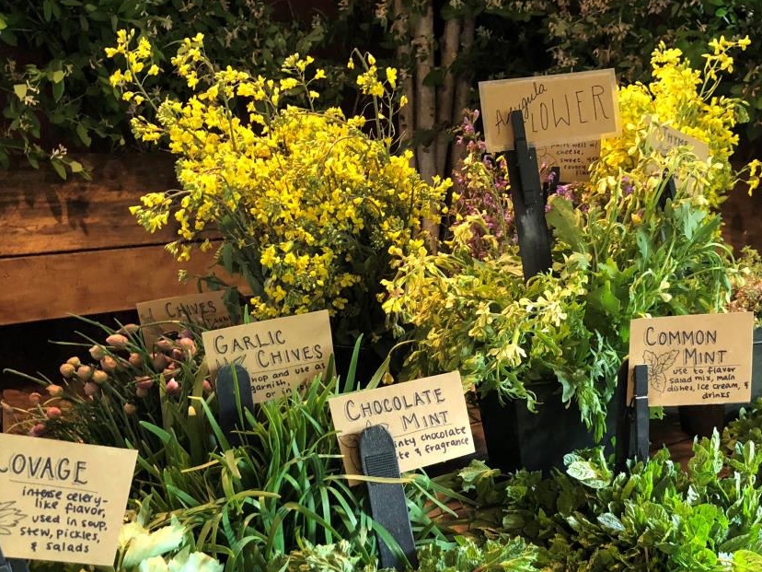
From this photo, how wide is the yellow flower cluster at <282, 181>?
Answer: ~0.421m
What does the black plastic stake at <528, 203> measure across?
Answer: ~0.034m
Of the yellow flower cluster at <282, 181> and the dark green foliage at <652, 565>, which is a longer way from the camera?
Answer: the yellow flower cluster
